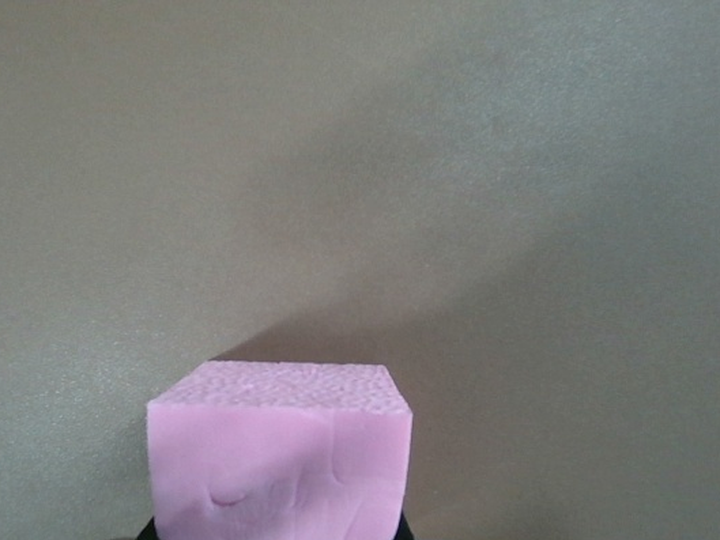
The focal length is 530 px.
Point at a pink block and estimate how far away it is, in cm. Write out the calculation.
Pixel: (279, 459)
Opposite edges: (154, 507), (400, 507)
Size in the image = 400 - 154 = 246 px
Real size: about 5.7 cm
Distance = focal length * real size / size in the image = 530 * 5.7 / 246 = 12.3 cm
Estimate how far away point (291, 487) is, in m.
0.120
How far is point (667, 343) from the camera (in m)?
0.175
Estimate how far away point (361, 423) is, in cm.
11.8
